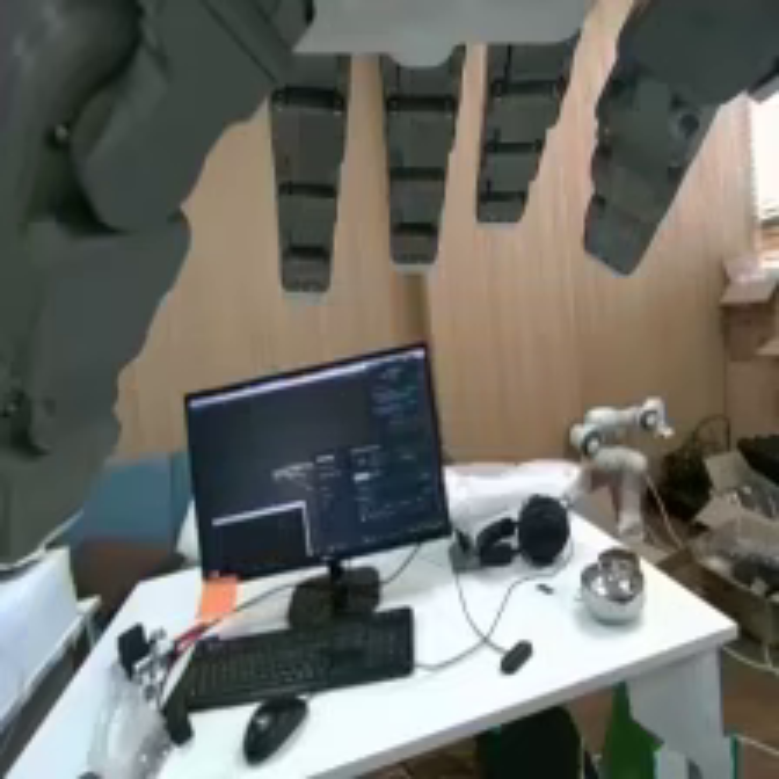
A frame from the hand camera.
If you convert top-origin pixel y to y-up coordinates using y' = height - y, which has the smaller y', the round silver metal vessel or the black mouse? The black mouse
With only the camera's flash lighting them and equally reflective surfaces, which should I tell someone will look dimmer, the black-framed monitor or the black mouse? The black-framed monitor
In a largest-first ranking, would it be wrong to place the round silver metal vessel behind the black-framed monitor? No
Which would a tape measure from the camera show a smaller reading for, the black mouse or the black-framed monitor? The black mouse
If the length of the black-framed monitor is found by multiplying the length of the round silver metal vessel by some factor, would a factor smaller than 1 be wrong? Yes
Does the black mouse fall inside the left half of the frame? Yes
